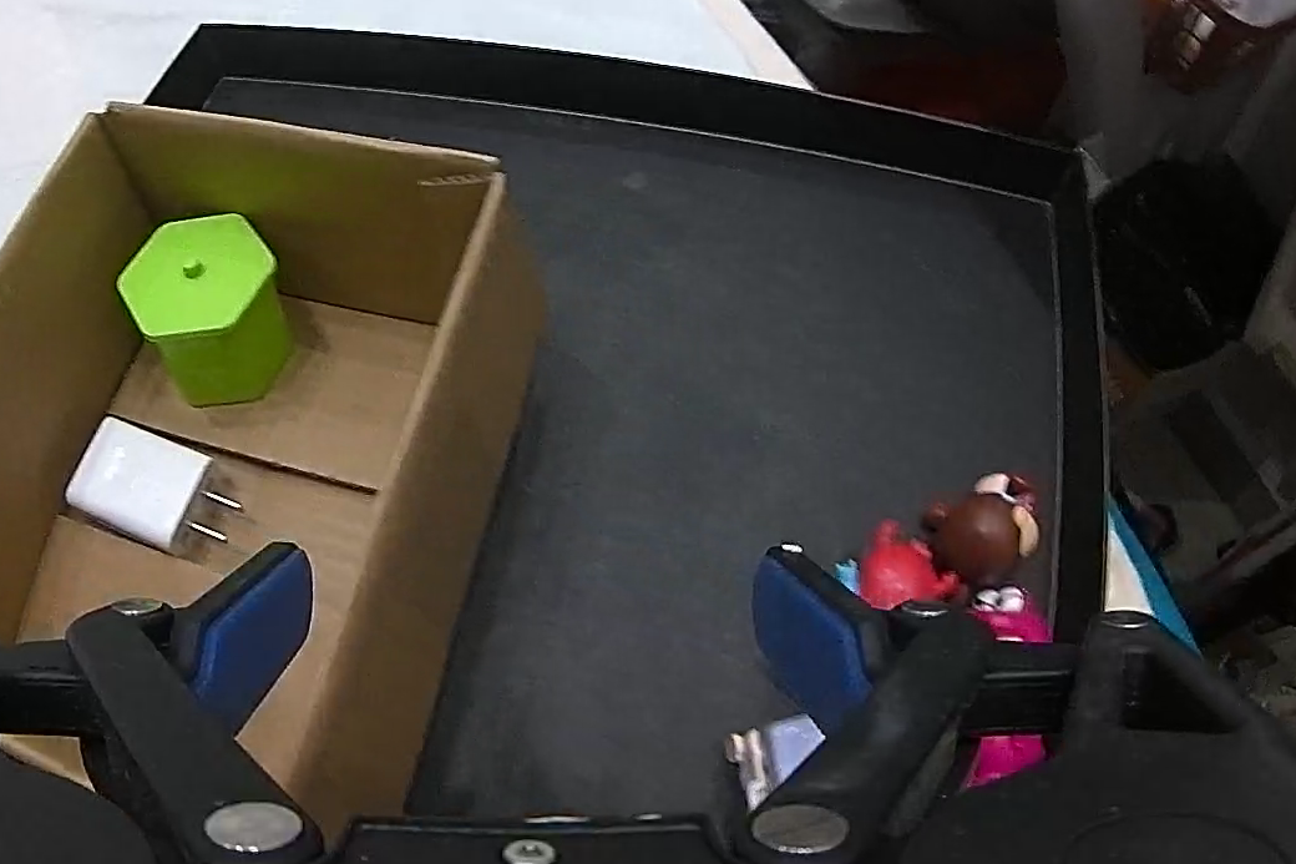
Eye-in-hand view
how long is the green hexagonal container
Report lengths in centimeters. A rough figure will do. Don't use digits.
seven centimetres

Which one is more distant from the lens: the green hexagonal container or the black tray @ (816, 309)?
the black tray

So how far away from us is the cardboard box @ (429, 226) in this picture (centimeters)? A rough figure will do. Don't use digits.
thirty-one centimetres

